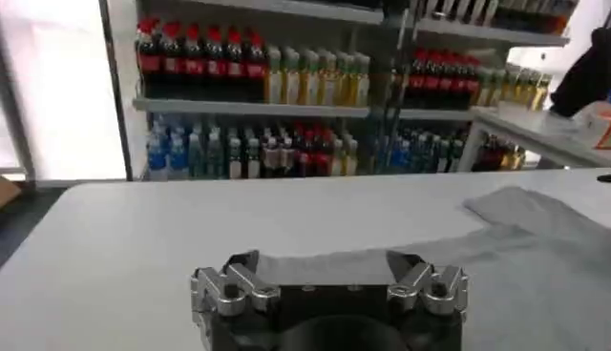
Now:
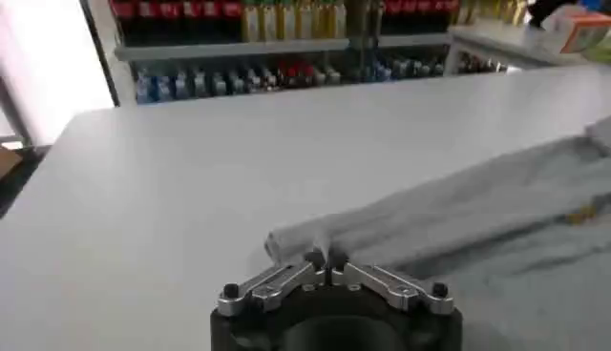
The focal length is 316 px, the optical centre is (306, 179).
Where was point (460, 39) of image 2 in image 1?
[483, 121]
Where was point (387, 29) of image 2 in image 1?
[408, 102]
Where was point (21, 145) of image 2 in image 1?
[23, 177]
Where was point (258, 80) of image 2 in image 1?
[273, 140]
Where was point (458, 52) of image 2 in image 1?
[479, 132]
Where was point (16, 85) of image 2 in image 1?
[33, 119]
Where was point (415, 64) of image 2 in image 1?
[434, 137]
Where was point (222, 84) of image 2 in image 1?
[237, 141]
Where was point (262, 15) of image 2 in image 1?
[285, 79]
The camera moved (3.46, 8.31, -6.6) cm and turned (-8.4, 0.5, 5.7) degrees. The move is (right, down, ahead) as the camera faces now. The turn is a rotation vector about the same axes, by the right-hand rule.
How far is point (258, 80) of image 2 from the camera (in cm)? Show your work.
Same point in image 1: (273, 140)
Lens distortion: small
Corrected for the turn = (273, 140) rotated by (8.4, -0.5, -5.7) degrees = (263, 96)
Shift in y = 96 - 80 = 16 px
Pixels from centre = 96 - 179 = -83 px
Depth = (focal length × move down - pixels from centre × move ahead) / shift = (316 × 8.31 - (-83) × (-6.6)) / 16 = (2625.96 - 547.8) / 16 = 2078.16 / 16 = 129.9 cm
